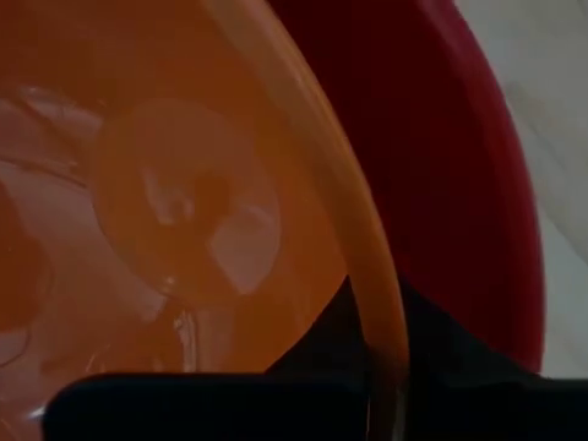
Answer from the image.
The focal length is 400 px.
Compute the depth of the point at (181, 311) in camera coordinates. About 153 millimeters
the depth at the point at (165, 105)? About 136 millimeters
Work out how far the point at (28, 398) is from the camera's viewpoint. About 155 millimeters
What depth does the camera see the point at (178, 287) at? About 152 millimeters
Depth of the point at (194, 278) from the viewer? About 151 millimeters
